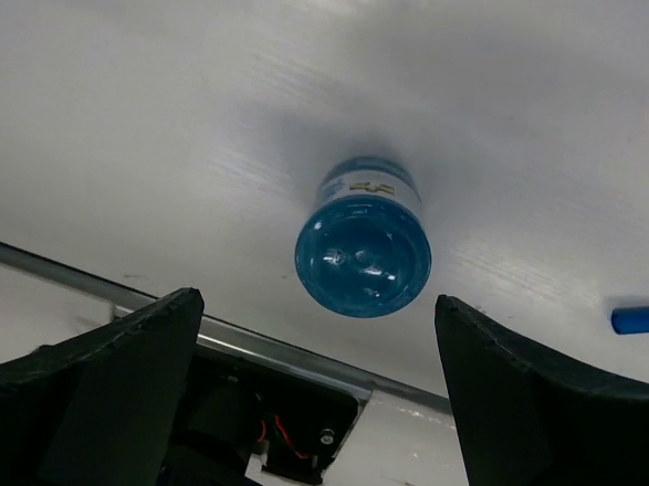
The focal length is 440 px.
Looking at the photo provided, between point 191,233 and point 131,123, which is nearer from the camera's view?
point 131,123

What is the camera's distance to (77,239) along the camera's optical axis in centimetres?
30.4

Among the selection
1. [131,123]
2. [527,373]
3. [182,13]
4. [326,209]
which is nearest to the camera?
[527,373]

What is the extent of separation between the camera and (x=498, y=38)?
0.22 m

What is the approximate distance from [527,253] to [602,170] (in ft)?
0.20

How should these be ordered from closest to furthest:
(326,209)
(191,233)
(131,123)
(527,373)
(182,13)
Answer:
(527,373) → (326,209) → (182,13) → (131,123) → (191,233)

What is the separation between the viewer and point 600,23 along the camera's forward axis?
209mm

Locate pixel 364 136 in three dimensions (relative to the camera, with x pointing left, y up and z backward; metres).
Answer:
(-0.023, 0.060, -0.248)

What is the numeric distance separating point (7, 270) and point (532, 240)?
36.1cm

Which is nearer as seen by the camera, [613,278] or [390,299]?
[390,299]

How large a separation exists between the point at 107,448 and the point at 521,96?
23.6 cm

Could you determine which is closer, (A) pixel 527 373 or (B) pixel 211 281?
(A) pixel 527 373

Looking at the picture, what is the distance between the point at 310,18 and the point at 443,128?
0.09 m

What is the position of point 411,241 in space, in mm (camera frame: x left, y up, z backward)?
(-39, 1, -192)

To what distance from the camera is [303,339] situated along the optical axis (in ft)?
1.05

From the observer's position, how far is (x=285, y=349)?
32.9 centimetres

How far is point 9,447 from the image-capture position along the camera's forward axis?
0.06 metres

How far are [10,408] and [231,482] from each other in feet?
0.68

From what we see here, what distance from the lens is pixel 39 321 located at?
1.106 feet

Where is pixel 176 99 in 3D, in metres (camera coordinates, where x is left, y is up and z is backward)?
(0.085, 0.082, -0.252)

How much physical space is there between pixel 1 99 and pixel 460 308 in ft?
0.96

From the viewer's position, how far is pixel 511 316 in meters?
0.29

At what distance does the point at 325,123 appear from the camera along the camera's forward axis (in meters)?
0.25
